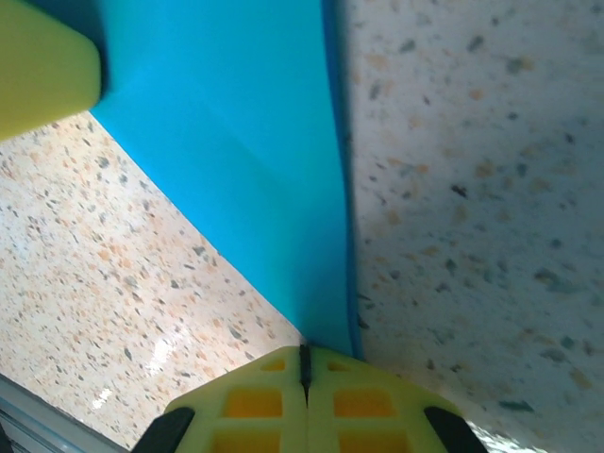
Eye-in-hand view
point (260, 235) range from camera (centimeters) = 8.5
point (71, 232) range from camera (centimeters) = 12.4
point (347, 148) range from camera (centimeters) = 6.9
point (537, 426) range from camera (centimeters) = 7.2
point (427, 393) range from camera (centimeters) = 6.8
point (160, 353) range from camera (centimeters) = 12.5
